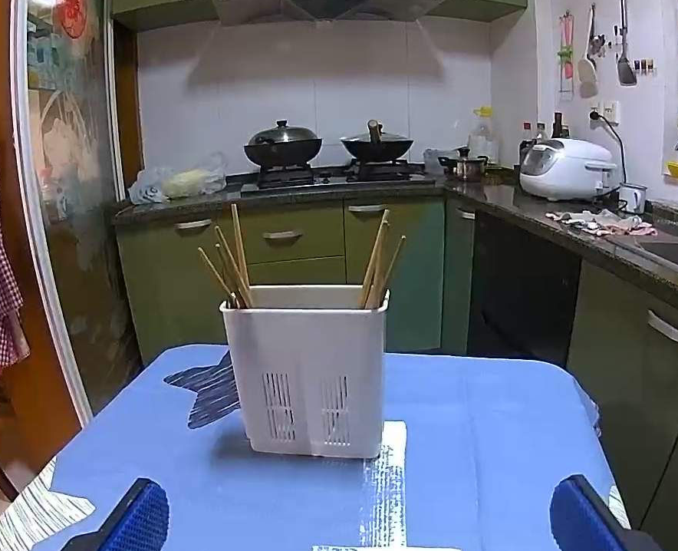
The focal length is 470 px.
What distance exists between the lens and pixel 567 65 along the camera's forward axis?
1.689 metres

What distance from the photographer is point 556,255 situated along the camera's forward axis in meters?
1.067

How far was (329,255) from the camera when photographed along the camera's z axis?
71.46 inches

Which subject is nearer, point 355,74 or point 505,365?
point 505,365

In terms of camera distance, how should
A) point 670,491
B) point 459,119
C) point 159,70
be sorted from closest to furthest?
point 670,491 → point 159,70 → point 459,119

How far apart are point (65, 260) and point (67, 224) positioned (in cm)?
11.8

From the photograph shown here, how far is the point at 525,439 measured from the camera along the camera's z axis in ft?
1.452

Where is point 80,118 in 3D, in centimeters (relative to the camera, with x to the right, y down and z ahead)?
(-90.0, -58.7, 142.5)

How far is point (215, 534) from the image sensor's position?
343 millimetres

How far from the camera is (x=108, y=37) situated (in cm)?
161.4

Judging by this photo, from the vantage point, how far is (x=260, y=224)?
5.711 feet

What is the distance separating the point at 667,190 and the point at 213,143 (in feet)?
6.197

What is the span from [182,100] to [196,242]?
0.816 meters

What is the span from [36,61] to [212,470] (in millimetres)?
1302

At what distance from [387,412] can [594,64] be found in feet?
5.586

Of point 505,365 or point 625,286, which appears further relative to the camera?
point 625,286

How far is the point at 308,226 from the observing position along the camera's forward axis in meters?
1.771

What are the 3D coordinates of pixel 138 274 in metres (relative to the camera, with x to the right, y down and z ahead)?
(-0.777, -0.025, 1.727)

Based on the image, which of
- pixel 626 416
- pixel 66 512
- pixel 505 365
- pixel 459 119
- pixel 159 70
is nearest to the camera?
pixel 66 512

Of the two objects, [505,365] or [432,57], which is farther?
[432,57]

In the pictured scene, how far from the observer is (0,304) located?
3.612ft

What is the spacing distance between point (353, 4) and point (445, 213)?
0.999 meters

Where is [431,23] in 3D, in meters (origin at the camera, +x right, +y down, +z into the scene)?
(0.442, -1.286, 2.108)
